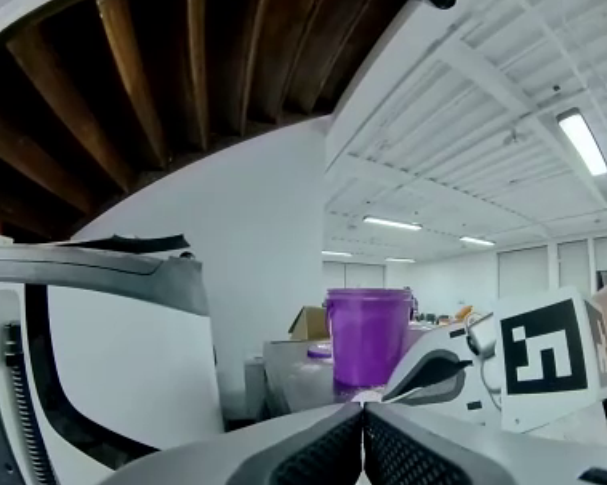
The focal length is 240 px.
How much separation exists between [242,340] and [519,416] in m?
1.73

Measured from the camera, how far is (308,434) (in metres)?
0.07

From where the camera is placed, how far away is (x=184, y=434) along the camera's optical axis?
32.8 cm

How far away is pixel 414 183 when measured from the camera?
316.7 cm

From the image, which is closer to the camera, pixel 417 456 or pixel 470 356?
pixel 417 456

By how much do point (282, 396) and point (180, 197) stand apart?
63.32 inches

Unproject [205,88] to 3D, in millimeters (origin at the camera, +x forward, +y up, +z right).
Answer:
(1268, 856, -565)

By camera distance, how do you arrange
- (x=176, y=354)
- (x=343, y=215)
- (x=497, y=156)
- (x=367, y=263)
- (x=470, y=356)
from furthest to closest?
(x=367, y=263) > (x=343, y=215) > (x=497, y=156) > (x=176, y=354) > (x=470, y=356)

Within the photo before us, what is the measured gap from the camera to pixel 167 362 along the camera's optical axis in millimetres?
355

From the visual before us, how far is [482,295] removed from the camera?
187.23 inches

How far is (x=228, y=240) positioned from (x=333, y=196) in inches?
101.06

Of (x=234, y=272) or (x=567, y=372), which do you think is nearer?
(x=567, y=372)

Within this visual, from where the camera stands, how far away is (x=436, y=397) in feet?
0.51

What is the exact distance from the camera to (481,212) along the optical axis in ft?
12.02

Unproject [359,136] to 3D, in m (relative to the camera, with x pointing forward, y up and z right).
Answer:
(2.109, 0.976, 0.476)

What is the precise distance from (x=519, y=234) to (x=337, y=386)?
6.18 m

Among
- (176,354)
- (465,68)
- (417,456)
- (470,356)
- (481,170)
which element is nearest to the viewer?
(417,456)

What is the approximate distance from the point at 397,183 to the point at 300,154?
1.80m

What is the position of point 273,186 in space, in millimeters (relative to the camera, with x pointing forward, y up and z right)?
(1845, 420, -231)

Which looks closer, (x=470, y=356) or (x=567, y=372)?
(x=567, y=372)

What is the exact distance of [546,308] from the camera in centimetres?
8.8

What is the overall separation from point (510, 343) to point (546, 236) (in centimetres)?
651.2

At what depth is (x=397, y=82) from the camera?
143.0 centimetres
